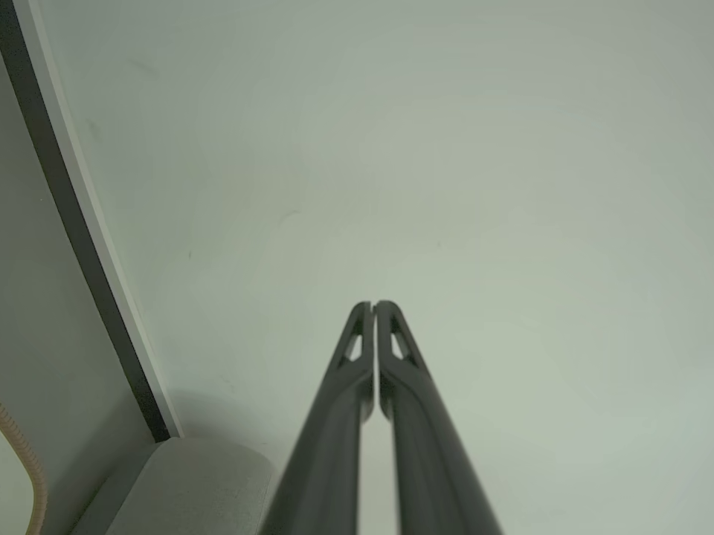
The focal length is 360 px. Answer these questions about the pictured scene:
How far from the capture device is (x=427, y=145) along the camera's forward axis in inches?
20.77

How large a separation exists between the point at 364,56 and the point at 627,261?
1.752 ft

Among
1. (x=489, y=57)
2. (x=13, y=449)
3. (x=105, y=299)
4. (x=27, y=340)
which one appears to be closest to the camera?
(x=13, y=449)

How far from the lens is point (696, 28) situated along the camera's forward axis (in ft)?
1.463

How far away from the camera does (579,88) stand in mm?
486

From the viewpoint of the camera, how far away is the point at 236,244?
24.02 inches

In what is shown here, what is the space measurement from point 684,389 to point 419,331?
0.585 meters

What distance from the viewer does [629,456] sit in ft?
2.620

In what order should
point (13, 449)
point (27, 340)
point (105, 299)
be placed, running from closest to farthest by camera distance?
1. point (13, 449)
2. point (27, 340)
3. point (105, 299)

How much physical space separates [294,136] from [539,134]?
0.349 metres

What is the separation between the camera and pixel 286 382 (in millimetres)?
743

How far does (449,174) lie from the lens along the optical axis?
1.788ft

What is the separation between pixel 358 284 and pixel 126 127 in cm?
42.2

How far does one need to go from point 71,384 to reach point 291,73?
61.4cm

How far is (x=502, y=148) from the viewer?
526 millimetres

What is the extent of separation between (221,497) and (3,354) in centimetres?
38.1

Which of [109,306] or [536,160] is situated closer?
[536,160]

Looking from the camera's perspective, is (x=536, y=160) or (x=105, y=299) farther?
(x=105, y=299)

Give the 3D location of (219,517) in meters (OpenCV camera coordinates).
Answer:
(-0.217, 0.396, 0.554)

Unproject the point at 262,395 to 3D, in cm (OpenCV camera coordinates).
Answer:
(-19.8, 27.2, 76.3)

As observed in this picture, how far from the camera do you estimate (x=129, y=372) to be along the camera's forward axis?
2.427ft

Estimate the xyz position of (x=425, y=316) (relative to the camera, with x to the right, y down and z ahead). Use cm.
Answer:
(12.6, 9.0, 65.9)

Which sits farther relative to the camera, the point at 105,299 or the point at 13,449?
the point at 105,299
